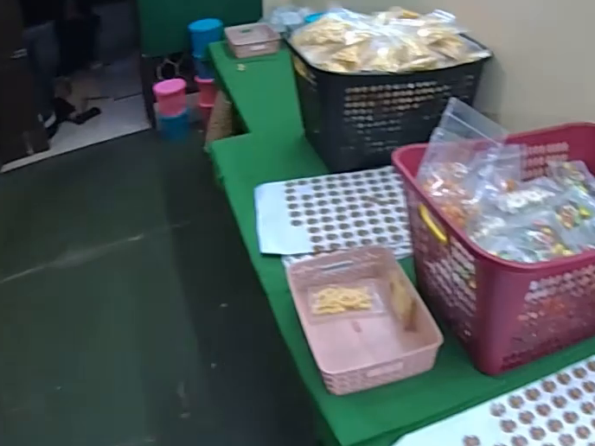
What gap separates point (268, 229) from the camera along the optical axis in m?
1.34

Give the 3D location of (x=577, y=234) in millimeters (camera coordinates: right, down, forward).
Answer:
(521, 16, 900)

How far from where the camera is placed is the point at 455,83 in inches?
56.40

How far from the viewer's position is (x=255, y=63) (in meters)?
2.33

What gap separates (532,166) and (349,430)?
706 mm

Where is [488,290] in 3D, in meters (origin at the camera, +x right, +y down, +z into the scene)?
(0.295, 0.104, 0.781)

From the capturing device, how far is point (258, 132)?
1795 mm

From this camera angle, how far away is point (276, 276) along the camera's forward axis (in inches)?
47.11

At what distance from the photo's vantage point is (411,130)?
150.7 centimetres

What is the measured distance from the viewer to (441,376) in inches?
36.18

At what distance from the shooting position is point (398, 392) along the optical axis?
90.0 centimetres

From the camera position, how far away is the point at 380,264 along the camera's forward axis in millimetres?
1183

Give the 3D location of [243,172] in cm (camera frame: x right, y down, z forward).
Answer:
(-16.5, -15.0, 159.0)

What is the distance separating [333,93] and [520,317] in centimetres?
82.8

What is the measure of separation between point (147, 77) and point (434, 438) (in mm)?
3169

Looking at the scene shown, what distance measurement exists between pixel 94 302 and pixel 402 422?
5.725ft

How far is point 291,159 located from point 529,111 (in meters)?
1.10

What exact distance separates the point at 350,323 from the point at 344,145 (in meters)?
0.63
